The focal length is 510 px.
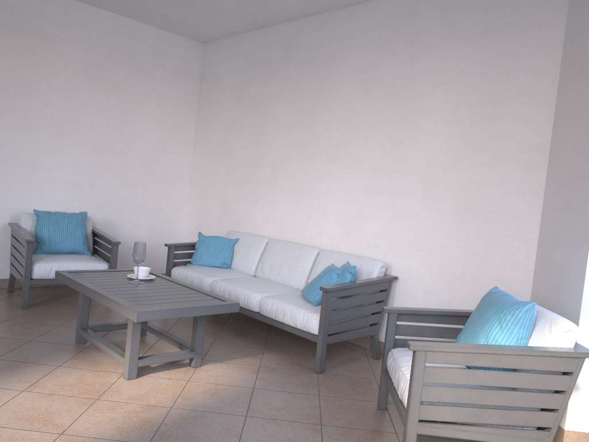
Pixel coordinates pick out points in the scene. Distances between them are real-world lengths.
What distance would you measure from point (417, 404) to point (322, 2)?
3.53 m

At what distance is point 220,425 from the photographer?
2.58 m

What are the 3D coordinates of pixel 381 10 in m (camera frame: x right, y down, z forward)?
(0.72, -1.75, 4.24)

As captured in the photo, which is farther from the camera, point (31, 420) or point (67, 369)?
point (67, 369)

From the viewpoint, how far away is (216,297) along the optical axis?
3.35 metres

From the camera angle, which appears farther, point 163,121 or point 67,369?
point 163,121

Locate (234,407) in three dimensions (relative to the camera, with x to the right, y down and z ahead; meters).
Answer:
(-0.33, 1.02, 2.81)

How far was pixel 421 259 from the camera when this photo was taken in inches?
152

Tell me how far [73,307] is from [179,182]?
210 cm

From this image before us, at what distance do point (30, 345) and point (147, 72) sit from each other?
336 cm

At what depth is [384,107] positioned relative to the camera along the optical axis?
4.18m

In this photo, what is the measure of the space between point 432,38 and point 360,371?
99.9 inches

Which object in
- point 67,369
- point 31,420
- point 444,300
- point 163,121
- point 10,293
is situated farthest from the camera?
point 163,121

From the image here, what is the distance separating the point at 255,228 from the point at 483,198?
8.14 feet

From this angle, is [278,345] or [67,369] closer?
[67,369]

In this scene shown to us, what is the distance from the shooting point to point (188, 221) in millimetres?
6220

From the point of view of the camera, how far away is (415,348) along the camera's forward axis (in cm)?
223

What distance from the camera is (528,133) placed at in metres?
3.34

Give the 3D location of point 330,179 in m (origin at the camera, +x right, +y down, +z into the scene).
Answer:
(0.32, -0.37, 4.58)

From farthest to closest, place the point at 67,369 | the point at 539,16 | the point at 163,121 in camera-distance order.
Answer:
1. the point at 163,121
2. the point at 539,16
3. the point at 67,369

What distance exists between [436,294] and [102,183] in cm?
368

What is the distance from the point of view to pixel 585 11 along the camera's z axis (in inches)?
117

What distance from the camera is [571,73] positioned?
306 cm
